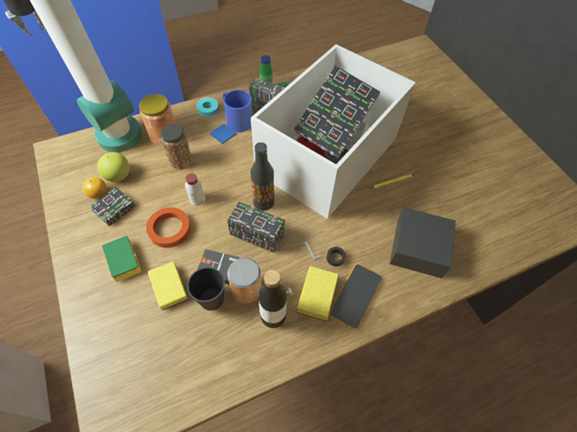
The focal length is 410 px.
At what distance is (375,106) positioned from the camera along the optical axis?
124.0cm

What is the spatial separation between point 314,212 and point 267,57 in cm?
53.3

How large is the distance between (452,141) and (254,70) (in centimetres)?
184.1

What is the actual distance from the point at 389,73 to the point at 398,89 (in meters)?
0.054

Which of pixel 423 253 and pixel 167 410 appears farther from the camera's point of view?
pixel 423 253

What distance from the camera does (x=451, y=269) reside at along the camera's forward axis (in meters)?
1.053

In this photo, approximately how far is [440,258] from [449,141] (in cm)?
47.2

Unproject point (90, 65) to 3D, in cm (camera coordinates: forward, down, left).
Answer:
(103.0, -38.1, 49.9)

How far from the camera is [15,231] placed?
2.086 meters

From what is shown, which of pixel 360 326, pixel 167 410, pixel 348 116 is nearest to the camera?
pixel 167 410

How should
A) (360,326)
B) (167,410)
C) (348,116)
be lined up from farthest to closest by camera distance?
(348,116)
(360,326)
(167,410)

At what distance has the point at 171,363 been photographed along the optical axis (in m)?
0.915

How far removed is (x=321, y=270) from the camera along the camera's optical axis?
1.006 meters

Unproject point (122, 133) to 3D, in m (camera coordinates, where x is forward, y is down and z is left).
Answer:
(1.215, -0.246, 0.495)

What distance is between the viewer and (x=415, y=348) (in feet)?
5.966

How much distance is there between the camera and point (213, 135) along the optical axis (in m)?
1.273

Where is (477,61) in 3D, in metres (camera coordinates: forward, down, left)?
(1.393, -0.528, -0.646)

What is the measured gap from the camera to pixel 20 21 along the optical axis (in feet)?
3.803

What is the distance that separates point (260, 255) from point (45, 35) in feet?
5.584

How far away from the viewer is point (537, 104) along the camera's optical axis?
1.238 m

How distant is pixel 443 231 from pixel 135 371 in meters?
0.803

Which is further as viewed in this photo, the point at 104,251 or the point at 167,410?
the point at 104,251

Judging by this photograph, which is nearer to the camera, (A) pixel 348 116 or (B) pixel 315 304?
(B) pixel 315 304
